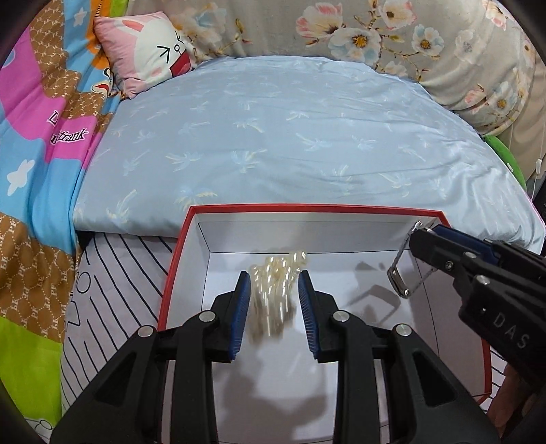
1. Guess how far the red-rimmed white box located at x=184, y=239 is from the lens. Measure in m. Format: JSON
{"result_m": 0.138}
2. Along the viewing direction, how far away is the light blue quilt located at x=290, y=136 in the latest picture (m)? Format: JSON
{"result_m": 0.270}
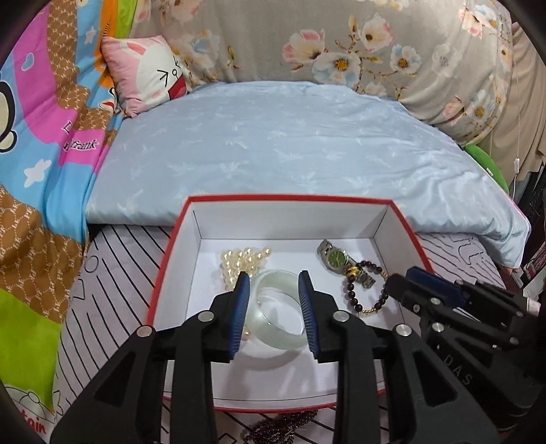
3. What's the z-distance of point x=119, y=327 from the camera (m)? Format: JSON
{"result_m": 0.150}
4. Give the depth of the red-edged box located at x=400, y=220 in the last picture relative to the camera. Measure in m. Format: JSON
{"result_m": 0.198}
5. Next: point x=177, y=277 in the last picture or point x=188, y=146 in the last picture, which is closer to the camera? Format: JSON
{"result": "point x=177, y=277 in the last picture"}
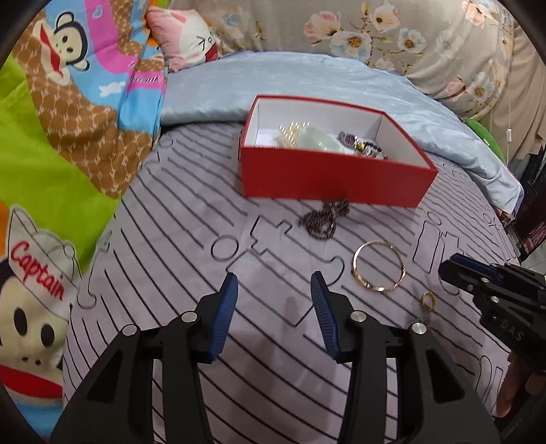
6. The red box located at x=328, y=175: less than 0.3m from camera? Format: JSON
{"result": true}
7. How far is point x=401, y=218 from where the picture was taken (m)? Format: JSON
{"result_m": 0.222}
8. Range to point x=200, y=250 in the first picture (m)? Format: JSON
{"result_m": 0.168}
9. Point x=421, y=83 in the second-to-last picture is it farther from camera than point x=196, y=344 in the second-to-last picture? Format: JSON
{"result": true}
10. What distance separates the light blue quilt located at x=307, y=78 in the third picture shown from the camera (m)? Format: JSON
{"result_m": 0.508}
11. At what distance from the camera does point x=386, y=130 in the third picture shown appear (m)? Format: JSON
{"result_m": 0.301}
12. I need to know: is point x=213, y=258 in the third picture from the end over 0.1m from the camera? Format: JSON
{"result": true}
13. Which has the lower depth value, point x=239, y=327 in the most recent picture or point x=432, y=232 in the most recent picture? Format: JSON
{"result": "point x=239, y=327 in the most recent picture"}
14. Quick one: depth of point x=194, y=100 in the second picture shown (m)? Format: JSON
{"result_m": 0.604}
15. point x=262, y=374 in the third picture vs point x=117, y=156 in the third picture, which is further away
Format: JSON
{"result": "point x=117, y=156 in the third picture"}
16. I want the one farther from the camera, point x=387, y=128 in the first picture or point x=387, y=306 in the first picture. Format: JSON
{"result": "point x=387, y=128 in the first picture"}
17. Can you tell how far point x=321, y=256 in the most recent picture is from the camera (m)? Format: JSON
{"result_m": 0.187}
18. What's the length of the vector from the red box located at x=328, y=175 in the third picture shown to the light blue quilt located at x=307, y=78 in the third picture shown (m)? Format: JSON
{"result_m": 0.484}
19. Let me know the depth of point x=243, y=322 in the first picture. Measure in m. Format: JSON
{"result_m": 0.089}
